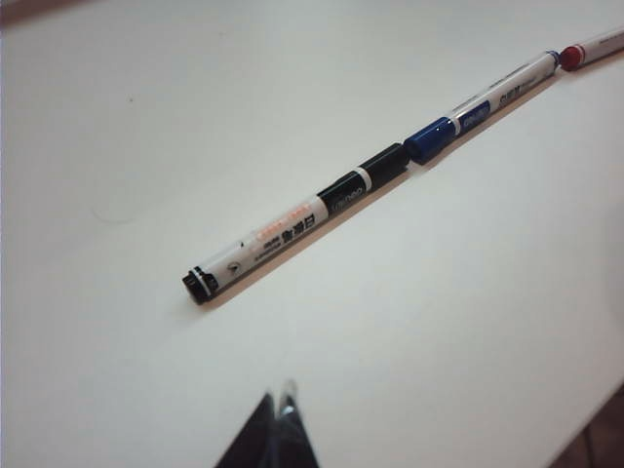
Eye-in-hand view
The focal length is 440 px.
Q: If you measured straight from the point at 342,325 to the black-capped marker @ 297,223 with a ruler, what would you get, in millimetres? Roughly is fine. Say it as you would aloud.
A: fifty-eight millimetres
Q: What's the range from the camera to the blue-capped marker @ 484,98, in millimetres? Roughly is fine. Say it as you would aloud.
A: two hundred seventy-eight millimetres
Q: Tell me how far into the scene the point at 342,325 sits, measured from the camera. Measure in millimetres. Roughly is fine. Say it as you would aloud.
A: one hundred ninety-six millimetres
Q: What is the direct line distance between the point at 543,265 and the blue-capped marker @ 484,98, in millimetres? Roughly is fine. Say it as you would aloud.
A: one hundred twenty-two millimetres
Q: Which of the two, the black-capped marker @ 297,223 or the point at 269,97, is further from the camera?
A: the point at 269,97
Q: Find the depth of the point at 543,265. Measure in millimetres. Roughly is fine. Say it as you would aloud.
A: two hundred seven millimetres
